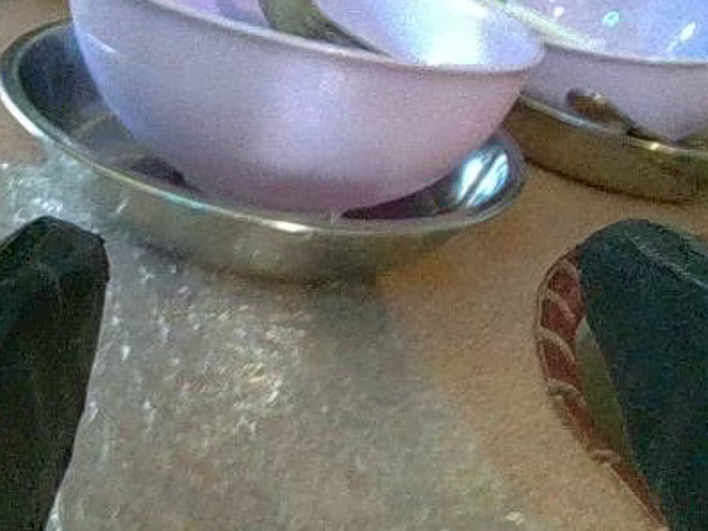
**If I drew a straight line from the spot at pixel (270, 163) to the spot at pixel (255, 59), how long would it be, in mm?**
Approximately 30 millimeters

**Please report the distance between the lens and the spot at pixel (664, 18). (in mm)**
Approximately 340 millimeters

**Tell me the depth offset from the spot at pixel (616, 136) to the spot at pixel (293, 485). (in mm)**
Approximately -125 millimeters

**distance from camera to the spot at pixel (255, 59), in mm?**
Approximately 160 millimeters

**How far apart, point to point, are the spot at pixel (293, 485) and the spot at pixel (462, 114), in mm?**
Approximately 97 millimeters

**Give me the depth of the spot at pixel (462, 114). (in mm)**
Approximately 180 millimeters

